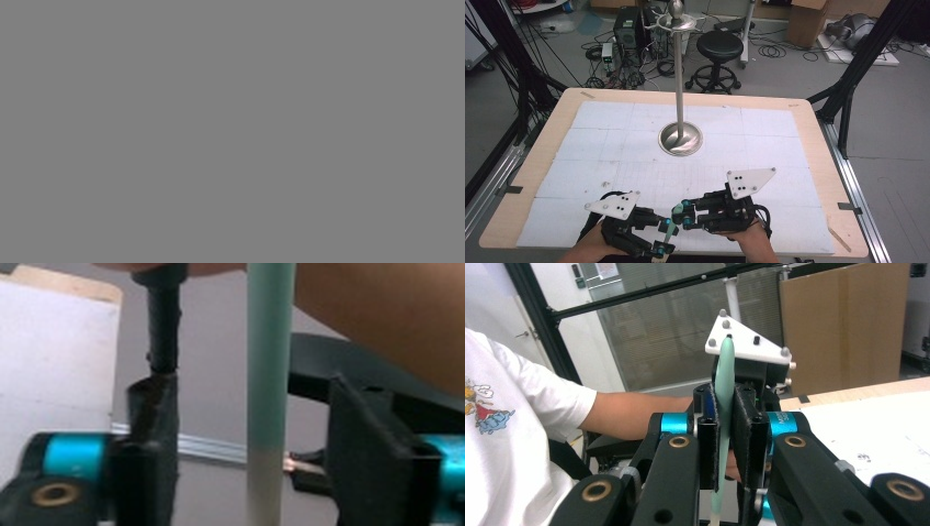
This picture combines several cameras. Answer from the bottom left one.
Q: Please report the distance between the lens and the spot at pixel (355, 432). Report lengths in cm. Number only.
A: 9
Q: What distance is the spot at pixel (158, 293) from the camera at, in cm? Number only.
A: 22
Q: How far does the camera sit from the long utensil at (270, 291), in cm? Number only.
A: 7
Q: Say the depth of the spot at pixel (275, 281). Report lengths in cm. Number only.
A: 7
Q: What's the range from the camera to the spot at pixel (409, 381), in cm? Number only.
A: 38
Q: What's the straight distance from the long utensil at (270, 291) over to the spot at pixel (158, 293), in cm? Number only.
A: 16
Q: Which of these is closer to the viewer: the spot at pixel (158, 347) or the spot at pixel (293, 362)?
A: spot at pixel (158, 347)
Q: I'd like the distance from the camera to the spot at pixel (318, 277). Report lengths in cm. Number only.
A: 27
